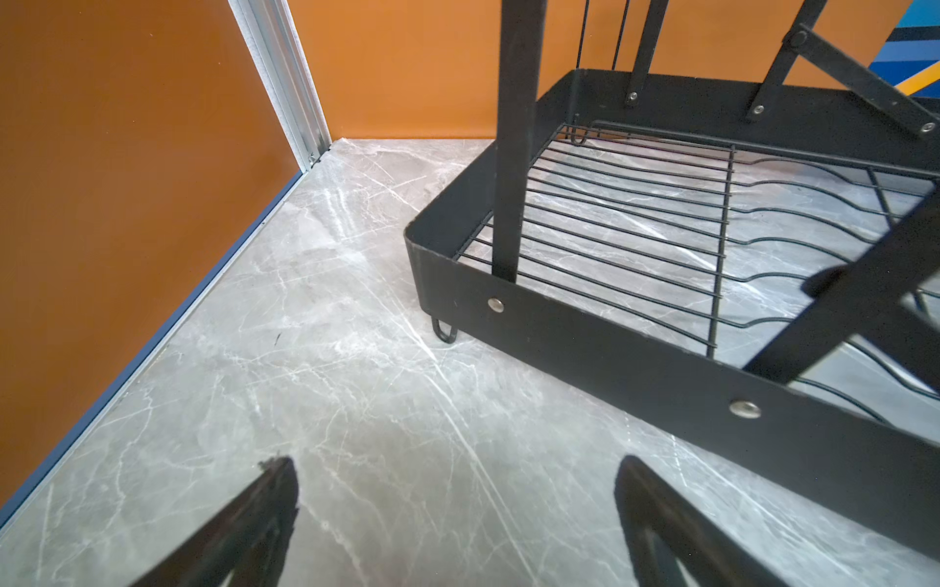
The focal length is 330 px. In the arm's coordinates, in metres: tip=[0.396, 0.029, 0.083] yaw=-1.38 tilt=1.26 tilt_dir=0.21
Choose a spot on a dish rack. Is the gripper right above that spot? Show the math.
Dish rack: at (683, 237)
Going straight down, the gripper lands at: (465, 534)
Offset right in the picture ≈ 0.171 m
Offset up in the picture ≈ 0.171 m
Picture right, in the arm's axes = (cos(yaw), sin(yaw)) = (cos(-1.38), sin(-1.38)) = (0.190, -0.982)
Picture up, in the arm's axes = (-sin(yaw), cos(yaw)) = (0.982, 0.190)
Move = offset right × picture right + offset up × picture up = 0.171 × (0.190, -0.982) + 0.171 × (0.982, 0.190) = (0.200, -0.135) m
Target = tip + move = (0.396, 0.029) + (0.200, -0.135) = (0.596, -0.106) m
Distance to move = √(0.200² + (-0.135)²) = 0.241 m
Lined up (within 0.02 m)? 0.241 ≥ 0.02, so no
